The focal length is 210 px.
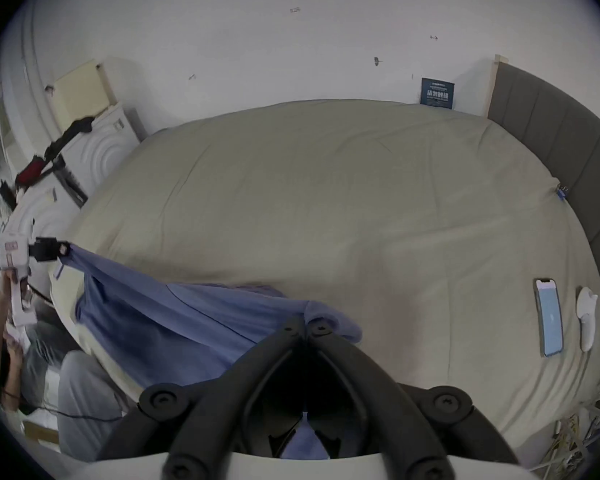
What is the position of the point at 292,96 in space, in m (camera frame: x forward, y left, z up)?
(0.873, 0.045, 0.723)

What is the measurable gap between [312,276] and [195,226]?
0.275 meters

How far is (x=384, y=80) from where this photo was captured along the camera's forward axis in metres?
0.709

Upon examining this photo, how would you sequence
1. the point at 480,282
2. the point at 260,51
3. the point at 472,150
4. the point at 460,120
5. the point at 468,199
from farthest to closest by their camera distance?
the point at 260,51, the point at 460,120, the point at 472,150, the point at 468,199, the point at 480,282

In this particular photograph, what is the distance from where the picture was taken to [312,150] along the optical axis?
1.640 feet

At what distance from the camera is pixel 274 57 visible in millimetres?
716

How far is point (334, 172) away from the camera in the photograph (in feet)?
1.405

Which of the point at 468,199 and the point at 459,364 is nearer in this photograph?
the point at 459,364

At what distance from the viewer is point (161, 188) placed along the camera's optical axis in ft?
1.753

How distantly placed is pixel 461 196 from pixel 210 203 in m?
0.542

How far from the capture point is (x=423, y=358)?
201 millimetres

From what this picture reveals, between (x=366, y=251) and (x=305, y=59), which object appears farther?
(x=305, y=59)

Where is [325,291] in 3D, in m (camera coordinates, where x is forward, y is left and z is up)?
(0.282, -0.035, -0.072)

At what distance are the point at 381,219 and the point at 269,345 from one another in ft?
1.006

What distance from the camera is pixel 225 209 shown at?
1.364ft

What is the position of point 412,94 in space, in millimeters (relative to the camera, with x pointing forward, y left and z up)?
(724, -537, 696)

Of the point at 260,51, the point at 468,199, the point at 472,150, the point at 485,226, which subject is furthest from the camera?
the point at 260,51

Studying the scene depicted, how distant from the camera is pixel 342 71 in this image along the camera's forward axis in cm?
72.3

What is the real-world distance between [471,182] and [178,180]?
77.9 cm

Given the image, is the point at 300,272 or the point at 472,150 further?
the point at 472,150

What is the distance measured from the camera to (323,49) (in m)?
0.653

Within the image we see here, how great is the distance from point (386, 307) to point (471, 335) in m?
0.136

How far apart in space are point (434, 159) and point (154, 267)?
2.222 feet
